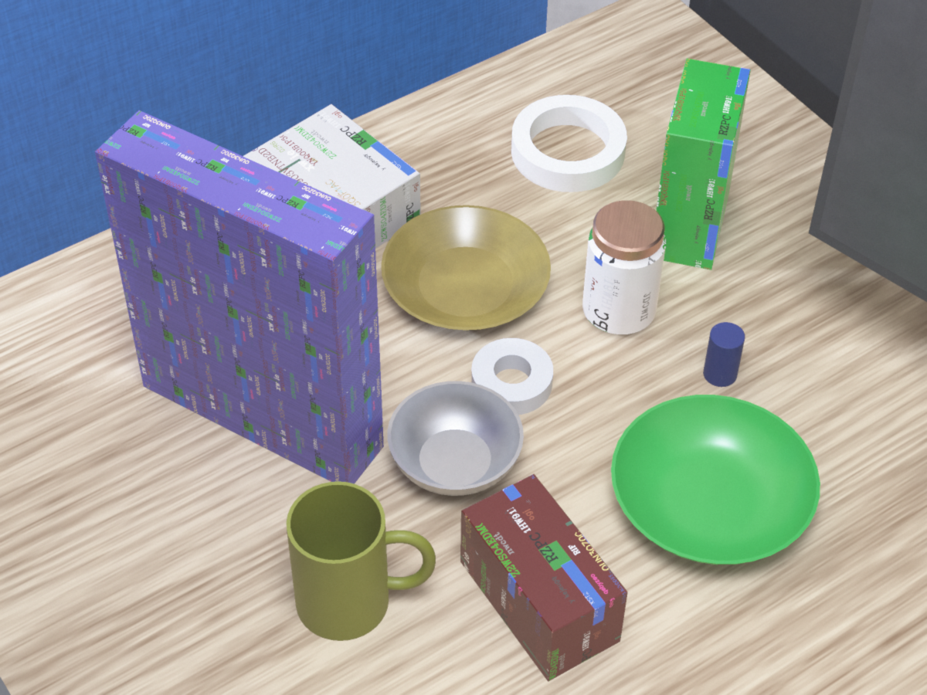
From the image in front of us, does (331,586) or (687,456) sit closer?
(331,586)

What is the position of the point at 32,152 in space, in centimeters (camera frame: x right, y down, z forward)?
(-43.5, -19.7, 178.3)

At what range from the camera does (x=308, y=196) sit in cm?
126.3

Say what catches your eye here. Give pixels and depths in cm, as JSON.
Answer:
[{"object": "jar", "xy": [623, 267], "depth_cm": 147.4}]

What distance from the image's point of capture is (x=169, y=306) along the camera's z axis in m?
1.39

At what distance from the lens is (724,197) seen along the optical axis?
1.55m

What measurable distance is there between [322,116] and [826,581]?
24.65 inches

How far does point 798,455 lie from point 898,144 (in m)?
0.27

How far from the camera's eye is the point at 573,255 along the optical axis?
63.23 inches

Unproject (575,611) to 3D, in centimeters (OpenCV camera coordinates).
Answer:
(8.2, 19.1, 128.0)

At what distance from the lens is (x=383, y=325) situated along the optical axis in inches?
61.03

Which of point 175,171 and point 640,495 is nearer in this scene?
point 175,171

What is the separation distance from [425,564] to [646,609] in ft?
0.59

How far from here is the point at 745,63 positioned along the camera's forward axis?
1779 mm

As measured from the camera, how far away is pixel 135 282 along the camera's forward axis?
1389 mm

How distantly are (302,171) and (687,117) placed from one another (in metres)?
0.35

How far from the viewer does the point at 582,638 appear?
1.30m

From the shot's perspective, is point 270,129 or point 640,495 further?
point 270,129
